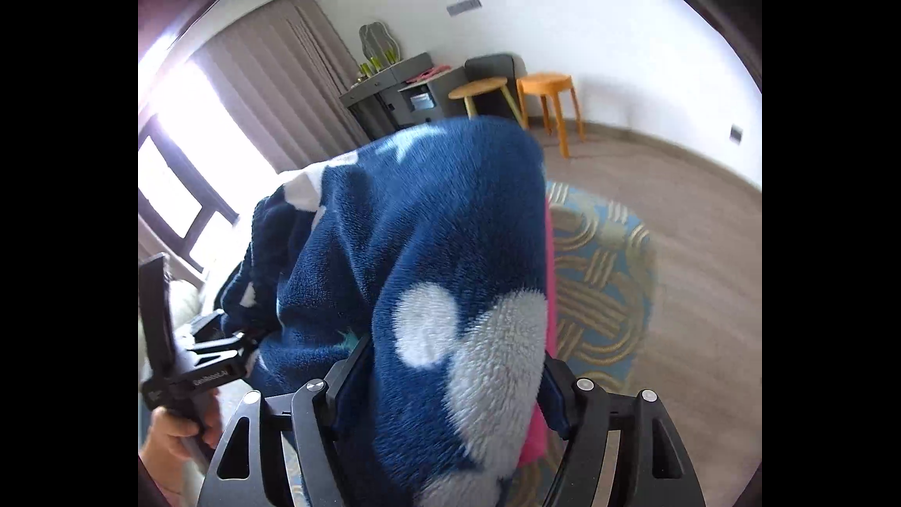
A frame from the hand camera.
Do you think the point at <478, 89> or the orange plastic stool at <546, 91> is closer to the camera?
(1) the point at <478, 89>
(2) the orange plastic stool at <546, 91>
2
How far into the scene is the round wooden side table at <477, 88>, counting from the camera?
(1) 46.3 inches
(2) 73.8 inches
1
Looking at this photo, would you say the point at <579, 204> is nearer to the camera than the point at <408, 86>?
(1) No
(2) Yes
2
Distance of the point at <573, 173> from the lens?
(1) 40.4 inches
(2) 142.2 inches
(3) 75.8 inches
1
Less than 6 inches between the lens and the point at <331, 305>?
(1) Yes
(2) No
1
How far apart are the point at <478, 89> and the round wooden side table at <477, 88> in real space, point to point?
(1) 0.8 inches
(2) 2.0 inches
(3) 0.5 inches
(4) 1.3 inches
2
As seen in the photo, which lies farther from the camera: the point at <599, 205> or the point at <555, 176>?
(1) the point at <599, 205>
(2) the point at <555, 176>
2
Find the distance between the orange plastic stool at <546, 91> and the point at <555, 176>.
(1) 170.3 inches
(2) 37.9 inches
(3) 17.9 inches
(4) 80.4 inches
3
